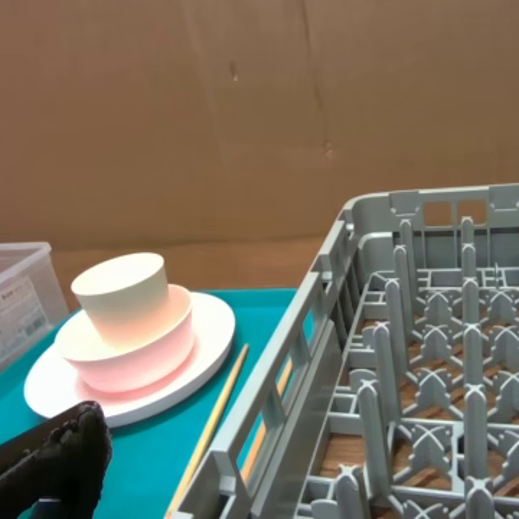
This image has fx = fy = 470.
[request] left or right for the pink bowl at (131, 361)
[reply] left
[request] How much reach is still needed along the approach axis to get level with the pink bowl at (131, 361), in cm? Leave out the unit.
[reply] 23.1
